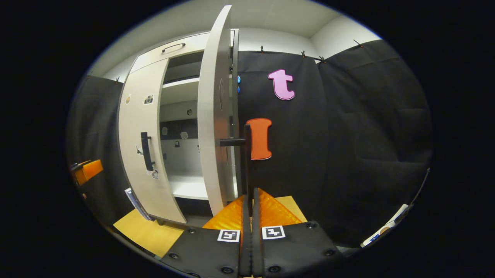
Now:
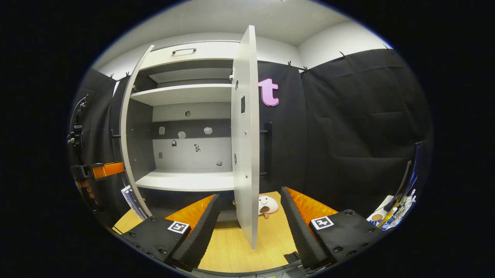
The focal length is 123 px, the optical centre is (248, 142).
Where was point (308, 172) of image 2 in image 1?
[327, 176]
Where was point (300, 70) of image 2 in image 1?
[316, 60]
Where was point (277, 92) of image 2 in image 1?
[292, 84]
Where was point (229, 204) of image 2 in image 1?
hidden
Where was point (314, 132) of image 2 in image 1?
[336, 130]
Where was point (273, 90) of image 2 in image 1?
[288, 82]
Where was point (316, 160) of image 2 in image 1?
[337, 162]
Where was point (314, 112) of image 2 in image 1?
[336, 107]
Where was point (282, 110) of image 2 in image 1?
[298, 104]
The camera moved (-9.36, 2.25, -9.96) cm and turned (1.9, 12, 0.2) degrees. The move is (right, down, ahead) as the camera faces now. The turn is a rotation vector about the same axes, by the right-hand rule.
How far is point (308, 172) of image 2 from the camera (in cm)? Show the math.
Same point in image 1: (327, 176)
Lens distortion: too large to triangulate
Depth ≈ 106.7 cm
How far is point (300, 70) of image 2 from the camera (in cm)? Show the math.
Same point in image 1: (316, 60)
Lens distortion: too large to triangulate
Depth ≈ 102.7 cm
